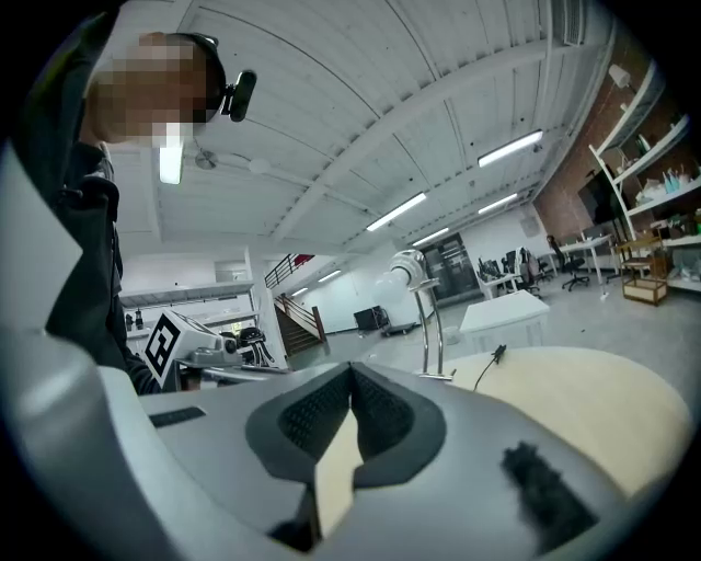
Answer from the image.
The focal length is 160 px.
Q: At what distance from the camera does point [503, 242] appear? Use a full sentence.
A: Point [503, 242] lies at roughly 4.10 m from the camera.
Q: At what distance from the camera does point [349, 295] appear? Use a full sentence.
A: Point [349, 295] lies at roughly 5.29 m from the camera.
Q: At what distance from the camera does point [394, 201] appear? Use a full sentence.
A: Point [394, 201] lies at roughly 3.14 m from the camera.
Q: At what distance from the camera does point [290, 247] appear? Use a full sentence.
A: Point [290, 247] lies at roughly 3.29 m from the camera.
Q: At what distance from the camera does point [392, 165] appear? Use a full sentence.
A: Point [392, 165] lies at roughly 2.14 m from the camera.
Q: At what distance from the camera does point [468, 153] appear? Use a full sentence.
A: Point [468, 153] lies at roughly 2.06 m from the camera.
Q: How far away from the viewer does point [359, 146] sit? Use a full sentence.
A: The camera sees point [359, 146] at a depth of 1.56 m.
